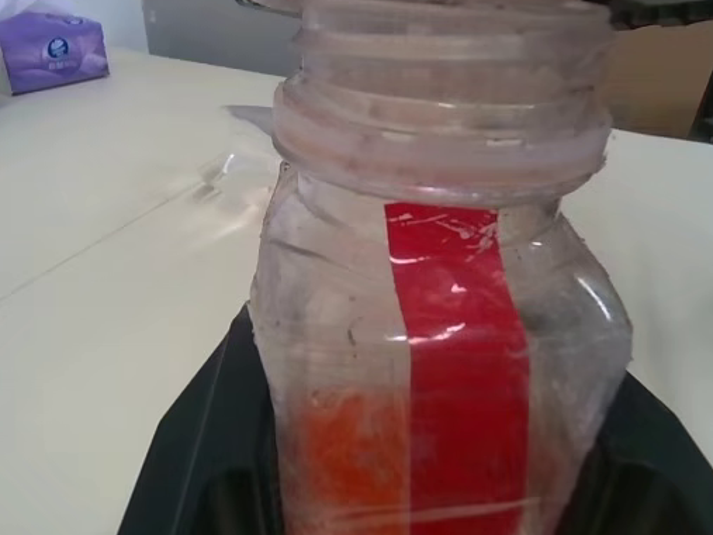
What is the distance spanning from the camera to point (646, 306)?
0.31m

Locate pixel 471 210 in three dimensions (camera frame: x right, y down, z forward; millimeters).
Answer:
(12, -6, 60)

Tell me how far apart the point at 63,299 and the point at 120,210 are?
100 mm

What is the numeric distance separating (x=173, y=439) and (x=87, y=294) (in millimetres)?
271

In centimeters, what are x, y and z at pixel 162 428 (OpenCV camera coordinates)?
(-2.2, 1.8, 6.3)

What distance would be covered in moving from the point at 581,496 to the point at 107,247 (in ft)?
1.09

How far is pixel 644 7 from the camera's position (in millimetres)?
63

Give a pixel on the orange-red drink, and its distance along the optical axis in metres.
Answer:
(357, 475), 0.062 metres

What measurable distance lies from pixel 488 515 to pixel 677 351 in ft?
0.86

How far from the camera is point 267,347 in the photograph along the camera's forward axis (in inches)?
2.50

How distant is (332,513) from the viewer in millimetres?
64

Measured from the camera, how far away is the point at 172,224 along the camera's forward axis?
366mm

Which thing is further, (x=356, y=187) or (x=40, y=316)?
(x=40, y=316)

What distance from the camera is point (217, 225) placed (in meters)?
0.37

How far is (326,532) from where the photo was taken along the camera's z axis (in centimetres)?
6.5

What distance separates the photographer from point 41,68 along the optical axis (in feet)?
1.96

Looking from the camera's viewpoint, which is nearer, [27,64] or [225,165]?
[225,165]

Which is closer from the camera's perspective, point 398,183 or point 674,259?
point 398,183
